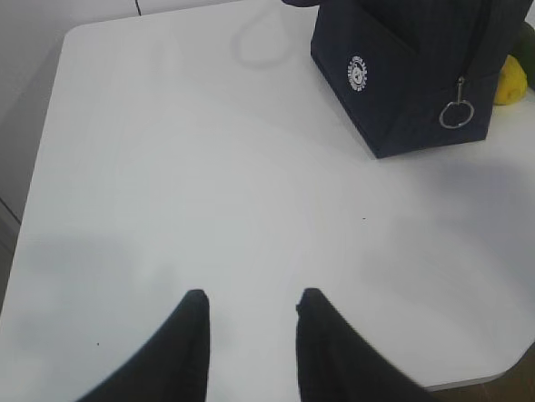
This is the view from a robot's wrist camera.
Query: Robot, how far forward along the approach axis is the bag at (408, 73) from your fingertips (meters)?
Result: Looks like 0.267 m.
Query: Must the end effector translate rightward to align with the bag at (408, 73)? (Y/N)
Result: Y
